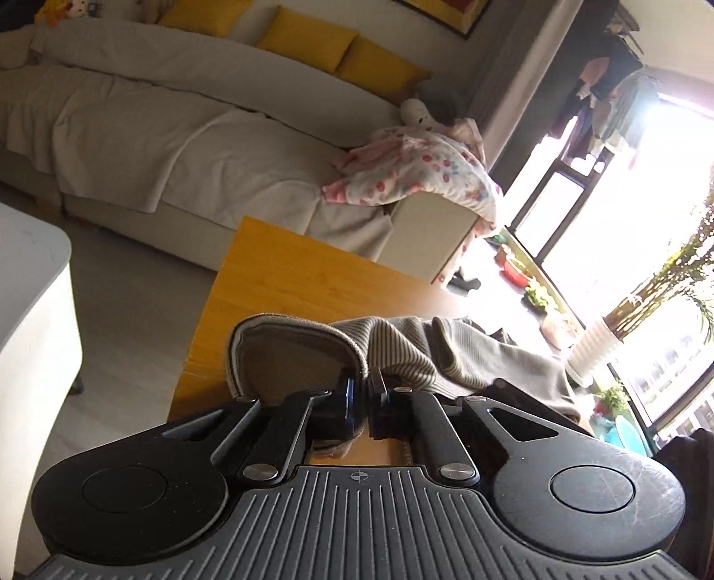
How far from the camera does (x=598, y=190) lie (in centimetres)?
229.8

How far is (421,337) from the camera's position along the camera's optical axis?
0.357 meters

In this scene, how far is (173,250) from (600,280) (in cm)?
281.5

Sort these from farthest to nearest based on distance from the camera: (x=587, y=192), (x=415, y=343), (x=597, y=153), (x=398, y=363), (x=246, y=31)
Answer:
(x=587, y=192)
(x=597, y=153)
(x=246, y=31)
(x=415, y=343)
(x=398, y=363)

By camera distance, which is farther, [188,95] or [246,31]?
[246,31]

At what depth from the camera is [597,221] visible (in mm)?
2281

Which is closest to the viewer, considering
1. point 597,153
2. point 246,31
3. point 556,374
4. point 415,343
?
point 415,343

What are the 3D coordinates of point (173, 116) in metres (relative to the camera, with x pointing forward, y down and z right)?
(0.800, -0.550, -0.562)

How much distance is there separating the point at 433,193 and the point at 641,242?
7.158 feet

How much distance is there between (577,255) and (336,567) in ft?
10.288

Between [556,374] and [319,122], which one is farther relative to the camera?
[319,122]

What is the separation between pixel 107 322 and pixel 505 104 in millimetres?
1439

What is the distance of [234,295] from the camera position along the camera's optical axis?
0.305 metres

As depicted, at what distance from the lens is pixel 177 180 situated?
2.536 feet

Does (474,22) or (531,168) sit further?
(531,168)

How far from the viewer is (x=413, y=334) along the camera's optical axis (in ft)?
1.173

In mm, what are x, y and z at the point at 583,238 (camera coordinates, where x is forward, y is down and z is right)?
(2422, -503, 1981)

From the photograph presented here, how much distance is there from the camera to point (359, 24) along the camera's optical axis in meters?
1.189

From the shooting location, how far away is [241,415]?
0.080 m

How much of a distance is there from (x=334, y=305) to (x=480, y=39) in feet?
5.450

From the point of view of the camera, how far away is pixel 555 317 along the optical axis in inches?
84.36

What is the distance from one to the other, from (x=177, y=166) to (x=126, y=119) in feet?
0.859

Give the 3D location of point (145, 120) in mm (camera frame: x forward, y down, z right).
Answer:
(733, -516, -621)
